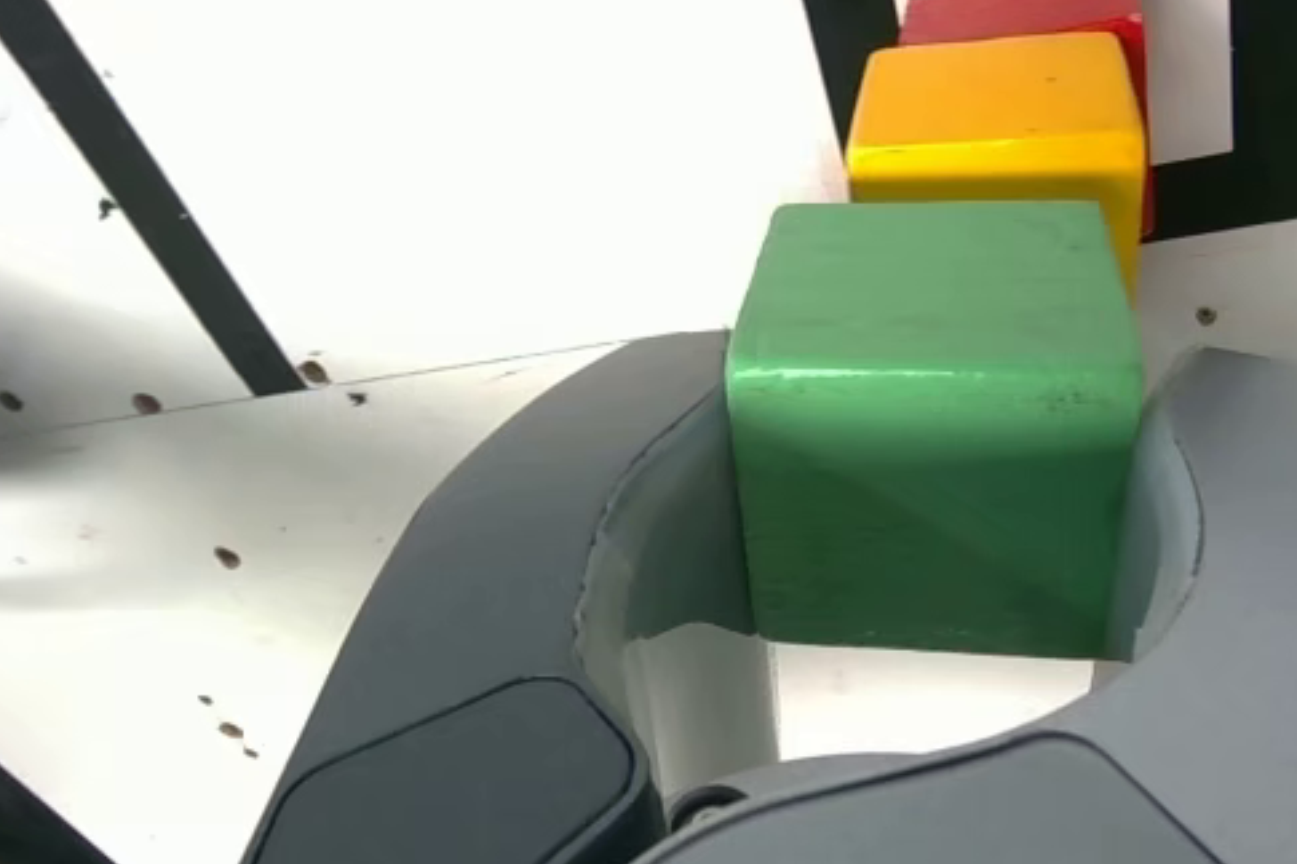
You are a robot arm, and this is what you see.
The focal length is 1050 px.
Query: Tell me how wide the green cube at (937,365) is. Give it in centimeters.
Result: 3.8 centimeters.
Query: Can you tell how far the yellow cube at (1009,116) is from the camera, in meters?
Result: 0.143 meters.
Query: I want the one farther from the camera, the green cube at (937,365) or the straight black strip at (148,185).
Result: The straight black strip.
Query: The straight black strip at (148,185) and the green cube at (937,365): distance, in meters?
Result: 0.249 meters.
